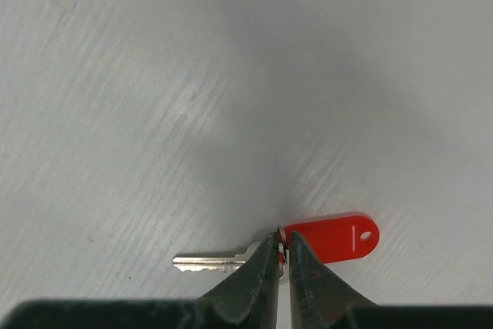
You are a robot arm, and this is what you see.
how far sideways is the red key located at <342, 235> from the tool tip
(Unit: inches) Right: 1.1 inches
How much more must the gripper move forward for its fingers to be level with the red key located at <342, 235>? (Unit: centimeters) Around 0.8 centimeters
